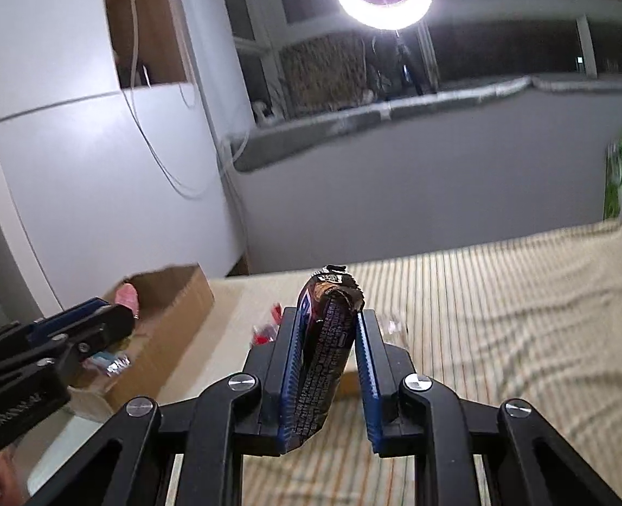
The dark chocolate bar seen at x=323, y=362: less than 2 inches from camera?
no
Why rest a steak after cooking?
Resting lets the juices settle back into the meat, so less runs out when it is cut.
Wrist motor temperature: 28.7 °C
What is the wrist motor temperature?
28.7 °C
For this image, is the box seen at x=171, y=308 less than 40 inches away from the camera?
yes
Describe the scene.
A black gripper holds a dark wrapped snack bar above a surface covered in striped fabric. An open cardboard box with some items in it sits on the left, next to part of another black gripper. Behind are white panels, a grey wall and windows with a bright ring-shaped light in front of them.
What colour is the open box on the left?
Brown
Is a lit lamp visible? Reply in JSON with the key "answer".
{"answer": "yes"}
